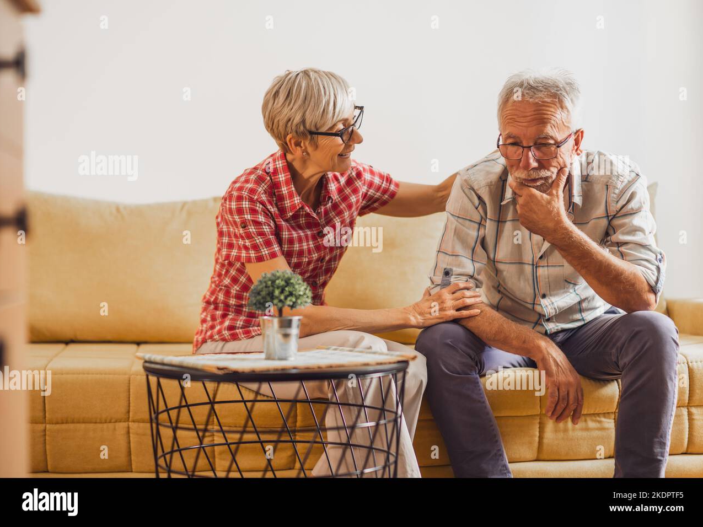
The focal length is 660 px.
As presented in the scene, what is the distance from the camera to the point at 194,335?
1994 millimetres

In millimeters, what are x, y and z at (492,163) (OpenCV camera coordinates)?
(394, -279, 1854)

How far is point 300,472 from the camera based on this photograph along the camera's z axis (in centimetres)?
167

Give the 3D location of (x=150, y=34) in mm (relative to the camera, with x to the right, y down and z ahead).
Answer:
(-767, -873, 2521)

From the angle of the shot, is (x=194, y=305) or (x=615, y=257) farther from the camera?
(x=194, y=305)

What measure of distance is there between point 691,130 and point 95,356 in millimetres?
2507

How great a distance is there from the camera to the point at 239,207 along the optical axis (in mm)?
1719

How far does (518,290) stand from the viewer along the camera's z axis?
1.81m

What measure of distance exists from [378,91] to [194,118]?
0.72 metres

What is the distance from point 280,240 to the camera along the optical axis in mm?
1781

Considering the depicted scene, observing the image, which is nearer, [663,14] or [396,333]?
[396,333]

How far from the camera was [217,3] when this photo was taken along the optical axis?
8.37 feet

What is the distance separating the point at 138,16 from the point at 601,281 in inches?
76.7

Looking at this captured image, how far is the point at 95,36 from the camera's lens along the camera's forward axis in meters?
2.51

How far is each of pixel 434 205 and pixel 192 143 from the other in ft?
3.28

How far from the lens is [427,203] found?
2.14m

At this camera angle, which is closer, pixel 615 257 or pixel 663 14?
pixel 615 257

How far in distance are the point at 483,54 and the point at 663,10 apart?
2.71 feet

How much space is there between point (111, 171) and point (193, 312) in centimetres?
70

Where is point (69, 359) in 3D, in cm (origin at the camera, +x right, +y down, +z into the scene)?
(-78, 26, 182)

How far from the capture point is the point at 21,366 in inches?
20.2
